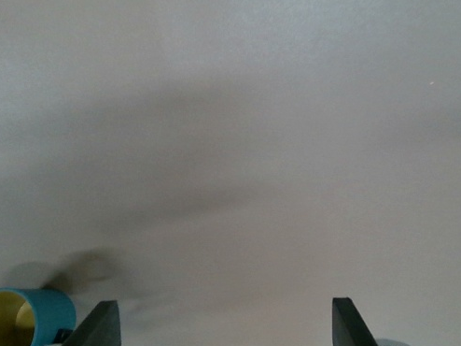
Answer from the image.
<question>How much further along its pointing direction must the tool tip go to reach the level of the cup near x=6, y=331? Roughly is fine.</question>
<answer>10 in.</answer>
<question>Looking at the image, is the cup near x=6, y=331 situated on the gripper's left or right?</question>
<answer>Left.</answer>
